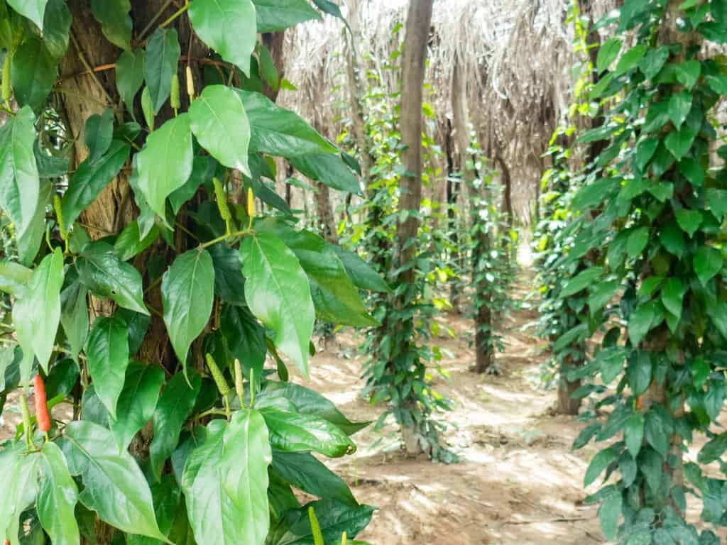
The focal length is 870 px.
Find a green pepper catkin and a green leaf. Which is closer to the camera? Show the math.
Green pepper catkin: pixel (59, 216), depth ~ 75.4 cm
Green leaf: pixel (279, 294), depth ~ 65.9 cm
Compare the depths: 65.9 < 75.4
Closer: green leaf
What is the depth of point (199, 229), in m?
0.872
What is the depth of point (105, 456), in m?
0.727
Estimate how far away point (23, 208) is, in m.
0.679
